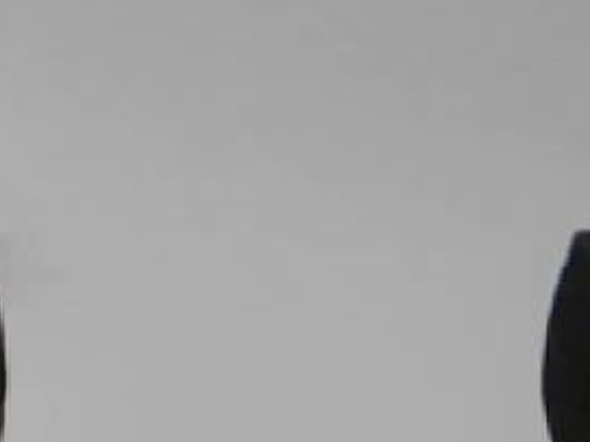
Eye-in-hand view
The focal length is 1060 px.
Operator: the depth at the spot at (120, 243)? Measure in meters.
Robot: It's about 0.356 m away.
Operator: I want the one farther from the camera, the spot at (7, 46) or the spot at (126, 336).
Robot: Looks like the spot at (7, 46).
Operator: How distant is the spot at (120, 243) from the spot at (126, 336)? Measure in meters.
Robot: roughly 0.034 m
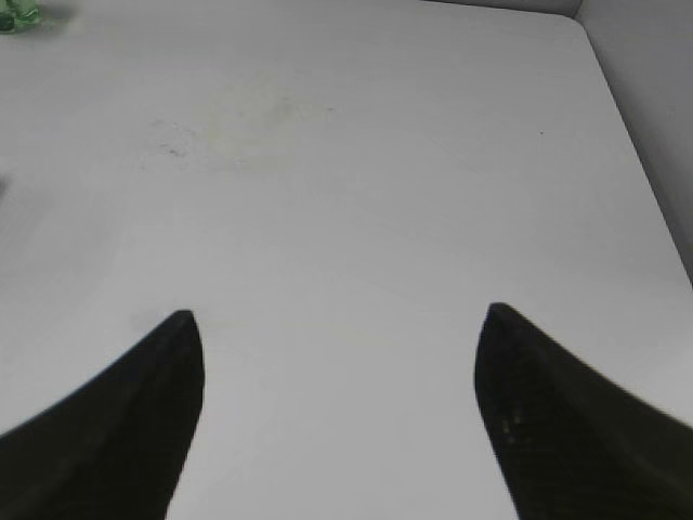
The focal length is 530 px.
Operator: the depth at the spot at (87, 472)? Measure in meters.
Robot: It's about 0.067 m away.
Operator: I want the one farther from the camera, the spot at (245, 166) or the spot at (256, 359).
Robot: Looks like the spot at (245, 166).
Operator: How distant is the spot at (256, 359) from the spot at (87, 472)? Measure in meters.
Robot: roughly 0.268 m
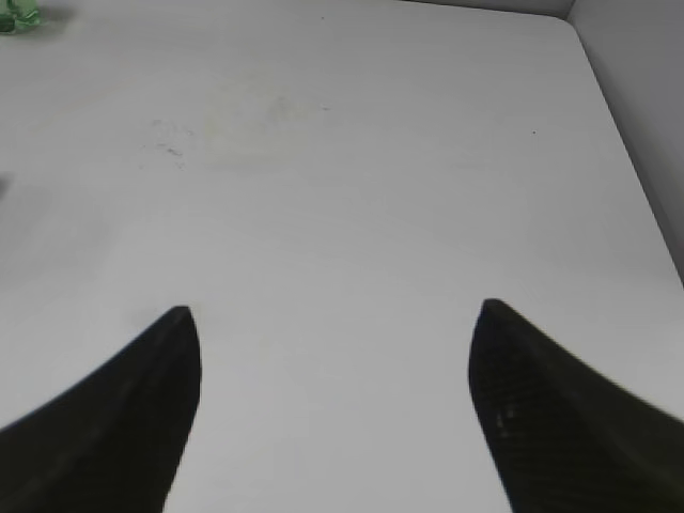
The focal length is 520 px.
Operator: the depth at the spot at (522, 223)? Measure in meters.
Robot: It's about 0.421 m away.
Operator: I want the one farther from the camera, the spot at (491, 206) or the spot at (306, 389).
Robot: Looks like the spot at (491, 206).
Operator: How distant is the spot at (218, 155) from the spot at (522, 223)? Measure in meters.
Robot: roughly 0.254 m
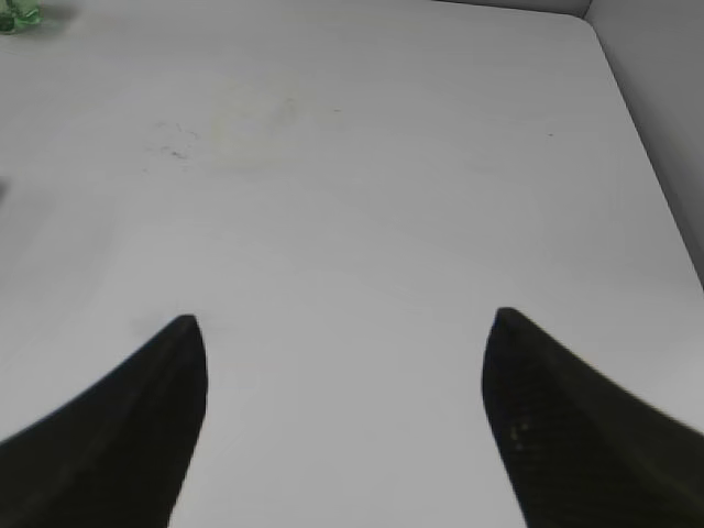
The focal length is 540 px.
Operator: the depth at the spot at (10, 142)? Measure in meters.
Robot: It's about 0.427 m away.
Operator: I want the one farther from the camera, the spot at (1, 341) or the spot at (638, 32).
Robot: Looks like the spot at (638, 32).
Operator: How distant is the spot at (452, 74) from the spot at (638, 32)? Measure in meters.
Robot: roughly 0.194 m
